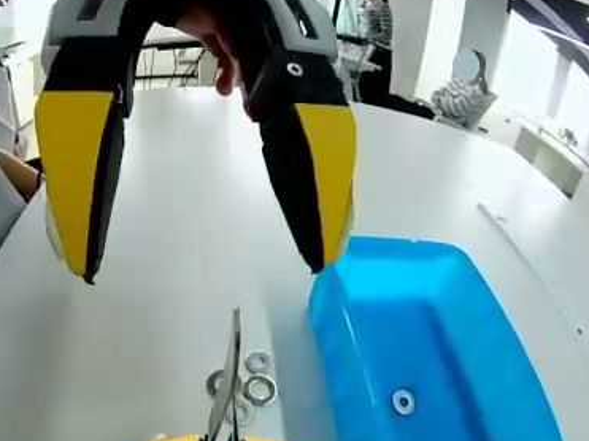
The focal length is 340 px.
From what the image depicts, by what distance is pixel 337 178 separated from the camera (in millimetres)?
94

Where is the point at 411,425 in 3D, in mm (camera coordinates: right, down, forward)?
(74, 112, 160)

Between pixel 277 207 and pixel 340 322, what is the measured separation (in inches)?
6.86

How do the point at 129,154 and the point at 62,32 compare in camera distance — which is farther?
the point at 129,154

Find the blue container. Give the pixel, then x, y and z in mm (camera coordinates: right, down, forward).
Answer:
[462,299], at (123, 49, 216)

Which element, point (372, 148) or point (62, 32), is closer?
point (62, 32)

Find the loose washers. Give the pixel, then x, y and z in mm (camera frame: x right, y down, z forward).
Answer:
(259, 391), at (-17, 91, 163)

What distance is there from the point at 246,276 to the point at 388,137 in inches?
18.44

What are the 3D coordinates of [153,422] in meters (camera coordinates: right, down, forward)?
(-0.068, 0.100, 0.133)

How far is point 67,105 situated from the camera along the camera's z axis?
67 millimetres

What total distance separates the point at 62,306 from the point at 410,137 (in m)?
0.651

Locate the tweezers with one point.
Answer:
[227,378]

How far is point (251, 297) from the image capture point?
0.722 feet

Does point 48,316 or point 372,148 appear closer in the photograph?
point 48,316

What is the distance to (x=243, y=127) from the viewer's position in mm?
498

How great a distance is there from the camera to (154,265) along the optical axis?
0.742 ft

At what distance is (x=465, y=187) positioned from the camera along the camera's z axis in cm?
49.0

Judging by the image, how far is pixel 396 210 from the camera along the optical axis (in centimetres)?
36.7

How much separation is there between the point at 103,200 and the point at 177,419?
0.126 m

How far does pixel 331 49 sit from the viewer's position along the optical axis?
109 mm
